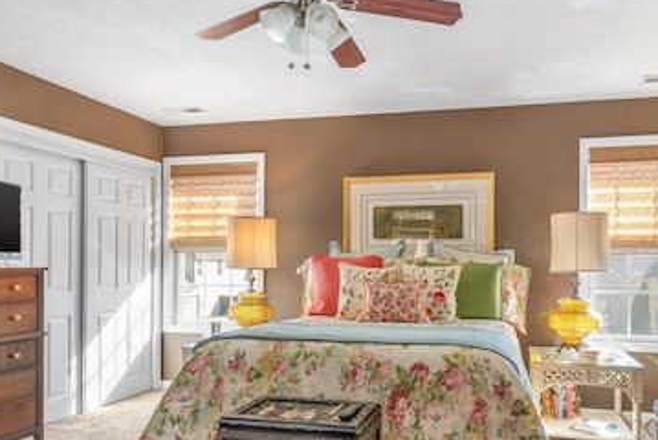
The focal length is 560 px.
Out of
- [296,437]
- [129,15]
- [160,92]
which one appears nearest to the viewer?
[296,437]

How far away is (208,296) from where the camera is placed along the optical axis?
5.33 metres

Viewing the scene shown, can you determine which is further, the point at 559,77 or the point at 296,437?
the point at 559,77

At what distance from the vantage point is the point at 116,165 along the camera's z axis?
4892 mm

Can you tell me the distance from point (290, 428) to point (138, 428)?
2445 mm

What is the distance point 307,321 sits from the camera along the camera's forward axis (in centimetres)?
317

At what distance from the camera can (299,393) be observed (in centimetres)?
231

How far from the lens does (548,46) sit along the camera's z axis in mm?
3288

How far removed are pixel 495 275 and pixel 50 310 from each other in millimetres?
3209

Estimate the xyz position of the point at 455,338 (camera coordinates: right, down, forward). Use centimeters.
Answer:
(55, 51, 232)

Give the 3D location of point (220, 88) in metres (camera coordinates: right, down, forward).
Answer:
(-0.77, -0.94, 4.33)

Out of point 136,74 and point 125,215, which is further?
point 125,215

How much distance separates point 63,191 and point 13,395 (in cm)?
173

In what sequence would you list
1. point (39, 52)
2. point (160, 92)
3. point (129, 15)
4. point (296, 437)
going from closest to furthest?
1. point (296, 437)
2. point (129, 15)
3. point (39, 52)
4. point (160, 92)

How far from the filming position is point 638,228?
4.01 metres

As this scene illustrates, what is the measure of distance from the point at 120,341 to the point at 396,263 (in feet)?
8.44

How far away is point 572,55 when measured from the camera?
3.41 meters

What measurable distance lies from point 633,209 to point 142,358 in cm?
432

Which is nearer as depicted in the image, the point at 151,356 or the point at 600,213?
the point at 600,213

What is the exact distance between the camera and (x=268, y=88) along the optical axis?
14.1 feet

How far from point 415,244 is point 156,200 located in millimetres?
2471

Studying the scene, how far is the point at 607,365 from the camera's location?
3.18m

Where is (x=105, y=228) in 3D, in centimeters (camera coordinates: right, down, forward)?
(-180, 9, 475)
